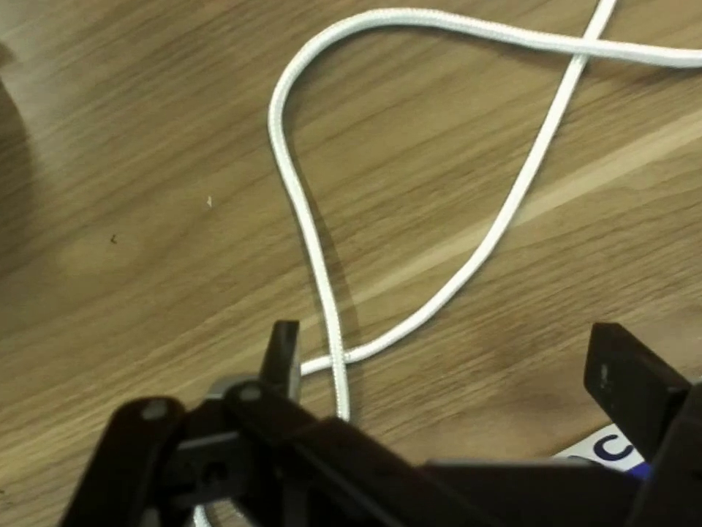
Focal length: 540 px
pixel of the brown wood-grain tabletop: column 115, row 315
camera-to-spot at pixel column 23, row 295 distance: 10 inches
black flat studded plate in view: false
